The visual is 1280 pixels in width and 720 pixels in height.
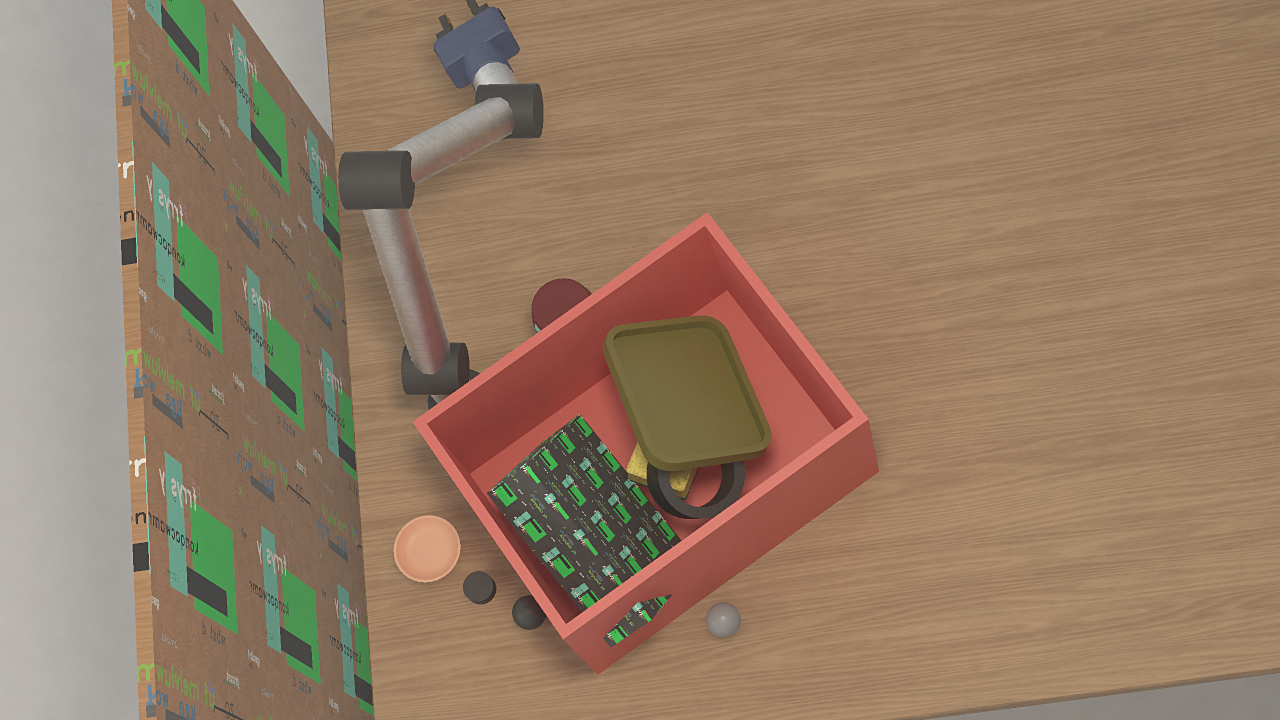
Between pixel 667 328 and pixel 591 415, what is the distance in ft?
0.63

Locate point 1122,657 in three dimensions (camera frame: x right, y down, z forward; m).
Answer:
(0.536, 0.330, 2.563)

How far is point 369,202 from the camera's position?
2.36 metres

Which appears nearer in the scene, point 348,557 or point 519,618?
point 519,618

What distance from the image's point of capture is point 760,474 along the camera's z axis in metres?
2.69

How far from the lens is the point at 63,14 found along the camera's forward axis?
401.0 centimetres

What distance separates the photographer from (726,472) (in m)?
2.58

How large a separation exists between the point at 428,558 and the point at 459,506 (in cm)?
7.2

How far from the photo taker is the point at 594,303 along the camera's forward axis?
2548mm

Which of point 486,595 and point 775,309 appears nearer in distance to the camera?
point 775,309

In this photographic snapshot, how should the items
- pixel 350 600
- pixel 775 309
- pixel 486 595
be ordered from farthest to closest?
1. pixel 350 600
2. pixel 486 595
3. pixel 775 309

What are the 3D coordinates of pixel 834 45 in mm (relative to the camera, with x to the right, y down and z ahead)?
(239, -387, 2838)

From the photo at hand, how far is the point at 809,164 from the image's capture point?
2796 mm

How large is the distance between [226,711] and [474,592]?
0.38m

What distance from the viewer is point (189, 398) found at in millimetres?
2861

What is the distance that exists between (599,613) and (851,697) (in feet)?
1.11

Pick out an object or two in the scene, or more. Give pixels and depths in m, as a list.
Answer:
- tray (686,392): 2.562 m
- box (585,520): 2.512 m

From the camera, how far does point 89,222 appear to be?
12.732 feet
